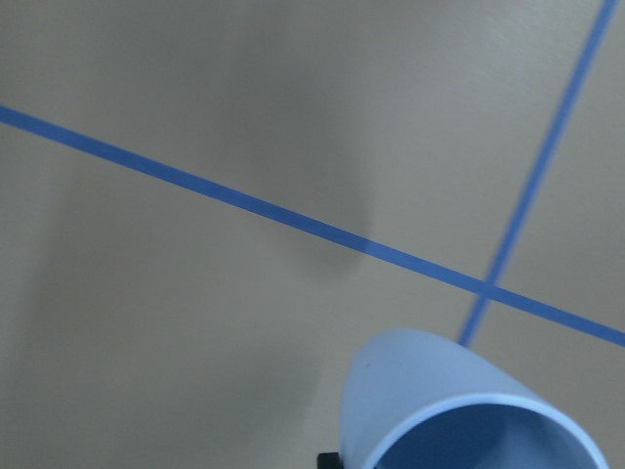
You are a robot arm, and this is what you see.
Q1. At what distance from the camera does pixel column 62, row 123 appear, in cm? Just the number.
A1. 28.5

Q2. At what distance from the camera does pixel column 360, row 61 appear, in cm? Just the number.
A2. 29.5

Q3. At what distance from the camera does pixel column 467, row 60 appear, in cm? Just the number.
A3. 30.0

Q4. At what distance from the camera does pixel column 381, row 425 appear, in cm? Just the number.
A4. 14.6

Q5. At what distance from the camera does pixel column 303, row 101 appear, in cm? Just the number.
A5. 29.5

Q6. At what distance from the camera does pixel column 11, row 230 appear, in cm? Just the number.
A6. 29.2

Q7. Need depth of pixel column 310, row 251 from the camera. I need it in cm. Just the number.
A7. 30.9

